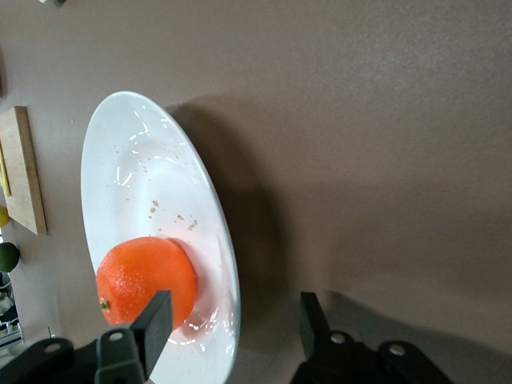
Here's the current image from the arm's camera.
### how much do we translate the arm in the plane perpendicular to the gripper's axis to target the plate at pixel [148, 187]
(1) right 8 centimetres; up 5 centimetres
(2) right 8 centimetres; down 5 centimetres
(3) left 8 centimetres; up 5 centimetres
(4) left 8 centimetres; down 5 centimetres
3

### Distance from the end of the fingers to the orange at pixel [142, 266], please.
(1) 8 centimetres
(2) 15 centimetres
1

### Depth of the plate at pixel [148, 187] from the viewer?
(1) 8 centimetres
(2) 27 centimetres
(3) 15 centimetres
2

